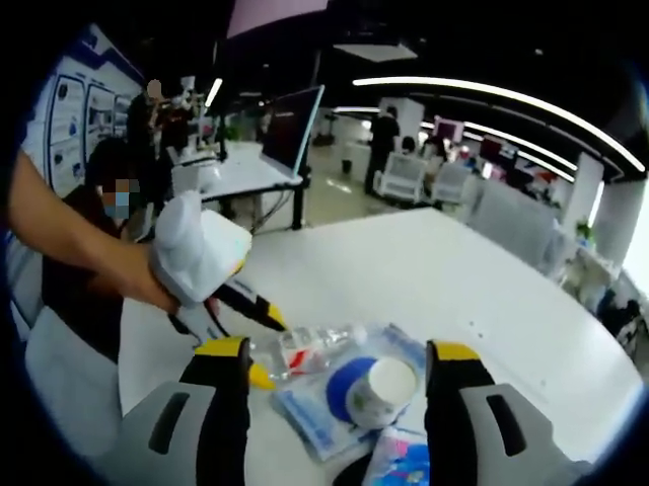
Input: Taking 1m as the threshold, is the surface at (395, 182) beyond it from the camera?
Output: Yes
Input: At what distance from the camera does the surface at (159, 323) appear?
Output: 0.26m
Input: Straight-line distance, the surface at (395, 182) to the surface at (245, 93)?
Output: 4.33m
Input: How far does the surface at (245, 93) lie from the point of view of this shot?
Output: 3.88m
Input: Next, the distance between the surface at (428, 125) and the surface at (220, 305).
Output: 6.08m
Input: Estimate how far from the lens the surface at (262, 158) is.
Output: 0.71m
